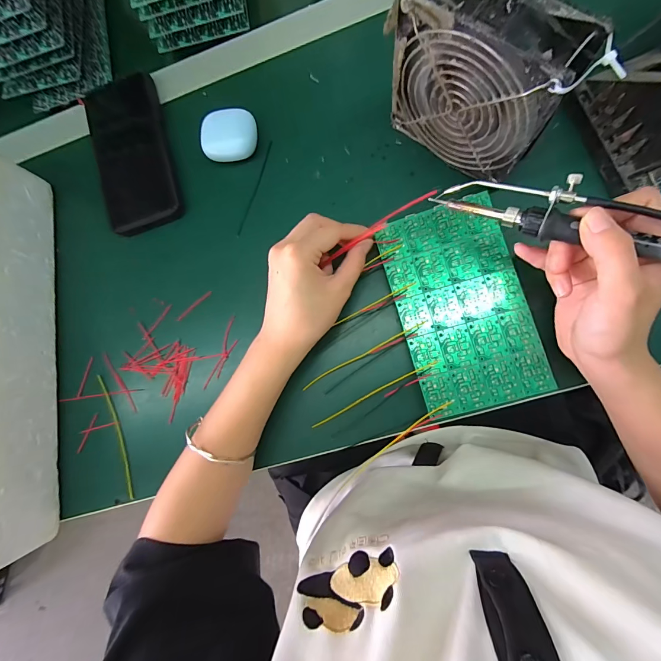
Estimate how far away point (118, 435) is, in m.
0.33
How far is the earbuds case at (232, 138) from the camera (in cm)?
33.1
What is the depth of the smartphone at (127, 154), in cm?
34.8
